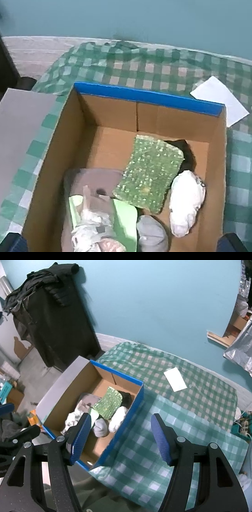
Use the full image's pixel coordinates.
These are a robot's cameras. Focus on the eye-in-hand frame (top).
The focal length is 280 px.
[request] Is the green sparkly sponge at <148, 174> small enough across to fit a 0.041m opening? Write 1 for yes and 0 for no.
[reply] 0
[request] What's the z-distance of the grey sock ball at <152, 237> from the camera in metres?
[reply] About 0.365m
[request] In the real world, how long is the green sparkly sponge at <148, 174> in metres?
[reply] About 0.105m
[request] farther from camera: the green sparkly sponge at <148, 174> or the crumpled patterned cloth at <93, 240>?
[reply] The green sparkly sponge
